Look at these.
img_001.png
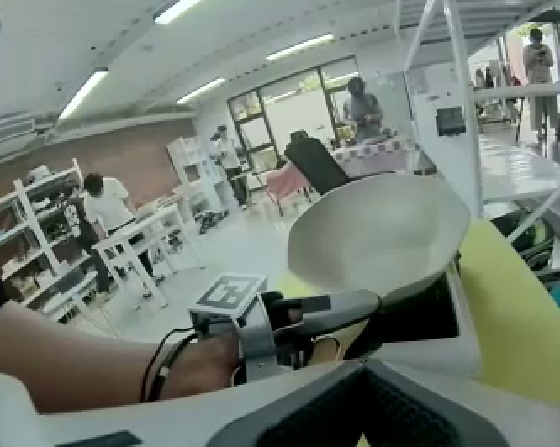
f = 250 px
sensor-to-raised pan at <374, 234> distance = 1.5 ft
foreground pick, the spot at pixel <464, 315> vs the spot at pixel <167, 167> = the spot at pixel <464, 315>
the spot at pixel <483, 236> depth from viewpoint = 1.7 ft
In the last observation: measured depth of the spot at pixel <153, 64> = 12.2 ft
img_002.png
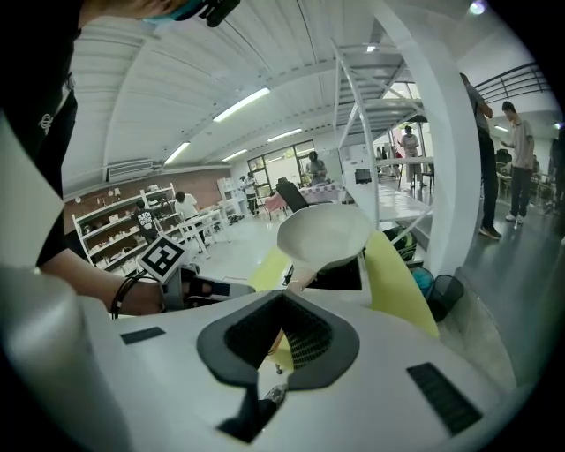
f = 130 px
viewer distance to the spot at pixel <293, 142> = 14.9 ft
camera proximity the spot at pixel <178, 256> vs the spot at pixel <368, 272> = the spot at pixel <178, 256>
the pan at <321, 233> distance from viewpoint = 1.6 ft
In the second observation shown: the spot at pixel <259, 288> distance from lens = 1.6 ft
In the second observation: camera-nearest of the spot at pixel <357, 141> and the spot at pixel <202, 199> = the spot at pixel <357, 141>
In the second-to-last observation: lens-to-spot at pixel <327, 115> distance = 16.2 ft
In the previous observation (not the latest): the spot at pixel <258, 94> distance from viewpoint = 17.4 ft
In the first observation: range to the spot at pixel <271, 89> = 17.0 ft
